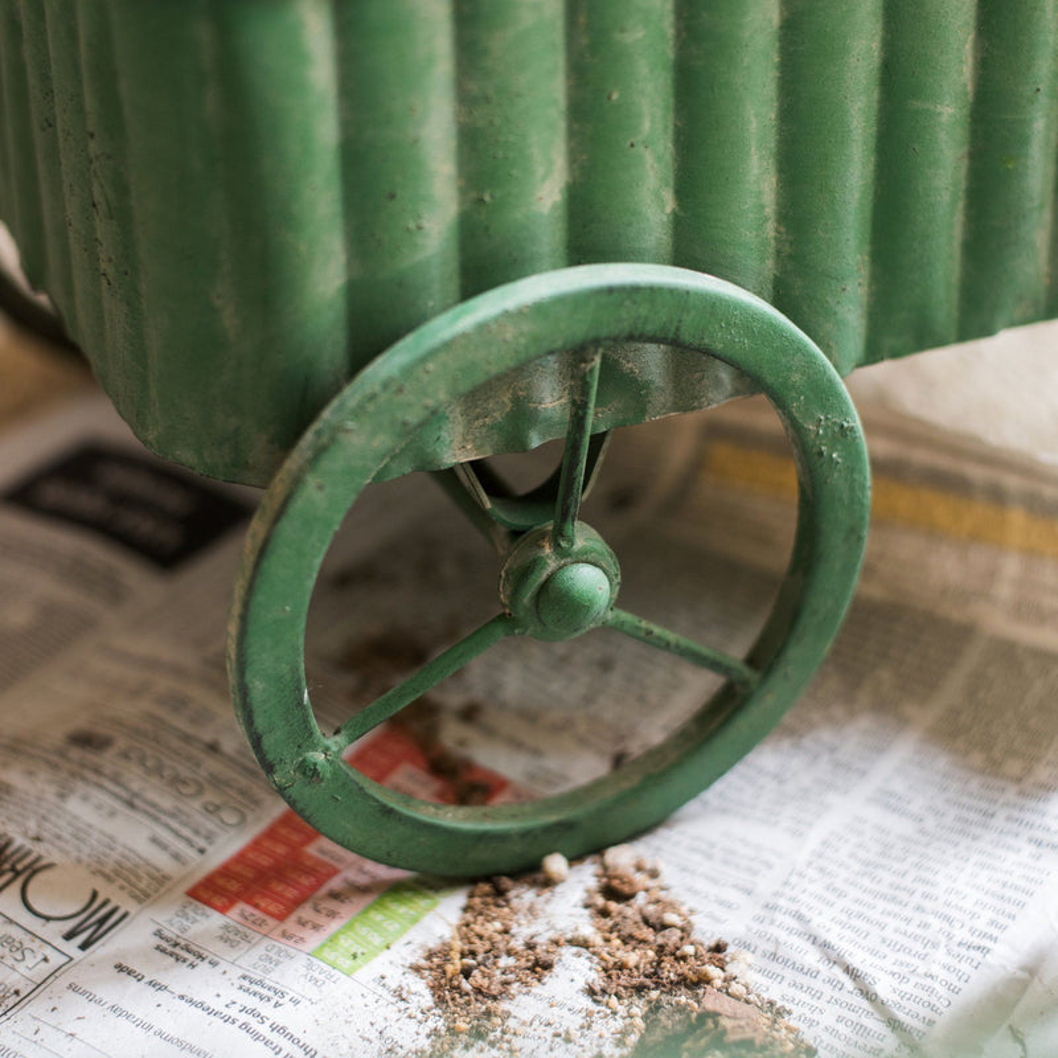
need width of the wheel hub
2 centimetres

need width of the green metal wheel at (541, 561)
12 centimetres

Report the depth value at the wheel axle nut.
34 centimetres

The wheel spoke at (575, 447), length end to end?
3 centimetres

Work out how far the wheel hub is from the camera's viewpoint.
34 centimetres

